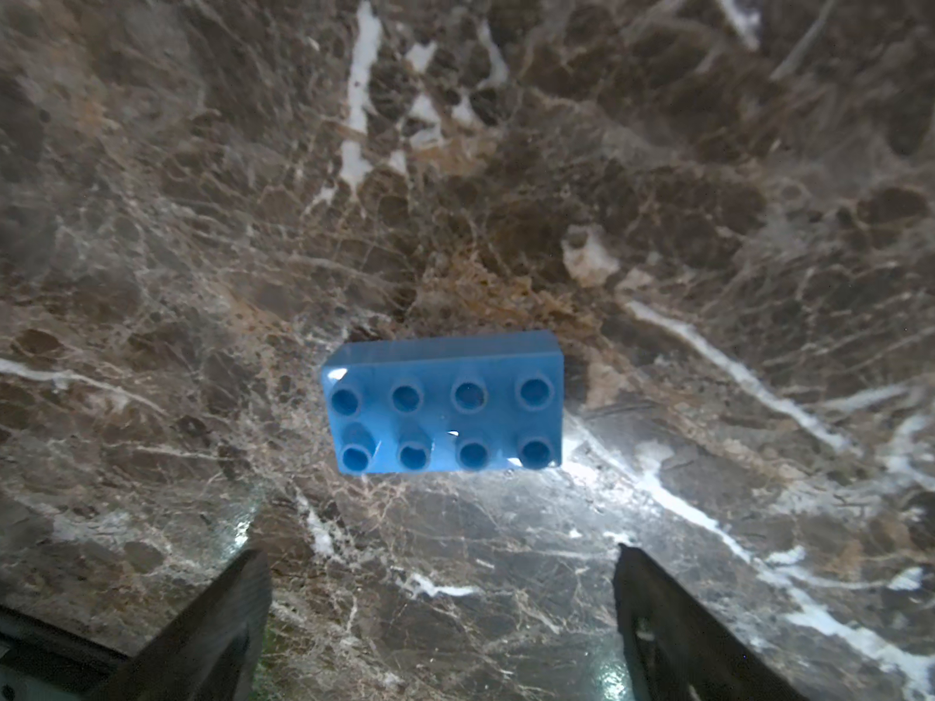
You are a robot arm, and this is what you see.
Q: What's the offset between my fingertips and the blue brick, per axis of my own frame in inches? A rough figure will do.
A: 0 in left, 1 in up, 1 in forward
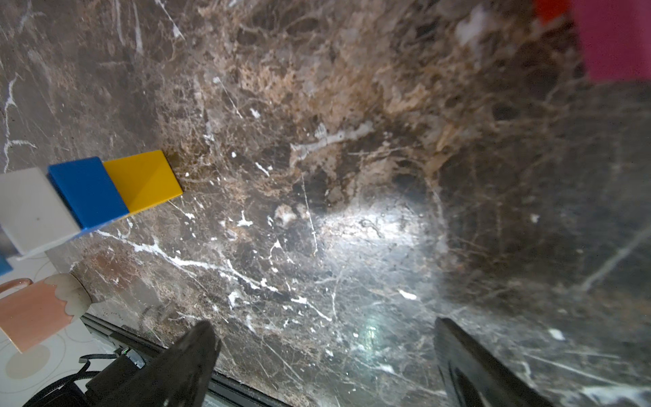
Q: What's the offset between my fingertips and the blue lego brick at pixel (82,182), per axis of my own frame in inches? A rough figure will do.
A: 5 in left, 2 in up, 2 in forward
